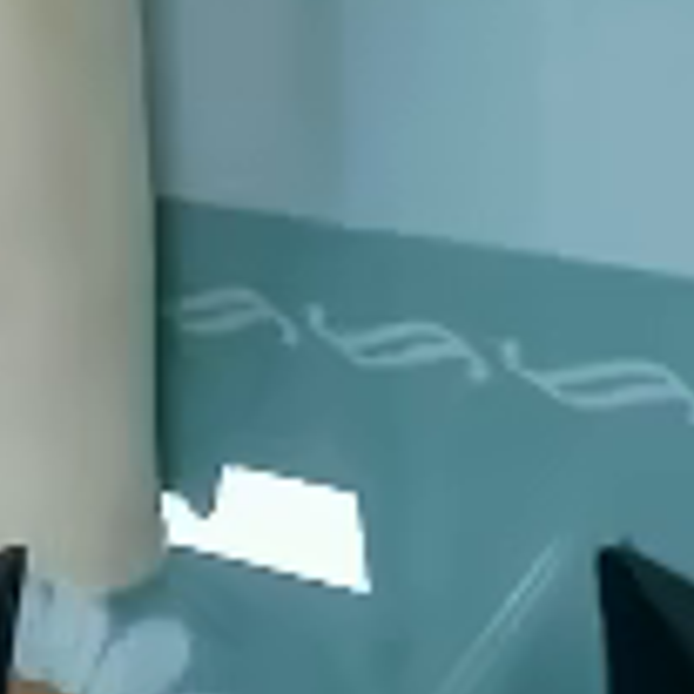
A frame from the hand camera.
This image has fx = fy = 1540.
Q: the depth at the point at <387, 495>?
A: 0.271 m
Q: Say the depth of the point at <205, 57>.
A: 0.253 m
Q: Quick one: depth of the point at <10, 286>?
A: 0.285 m
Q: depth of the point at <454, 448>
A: 0.259 m
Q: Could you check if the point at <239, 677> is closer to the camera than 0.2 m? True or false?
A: false
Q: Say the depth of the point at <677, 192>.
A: 0.221 m
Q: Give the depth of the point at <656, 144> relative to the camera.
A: 0.220 m
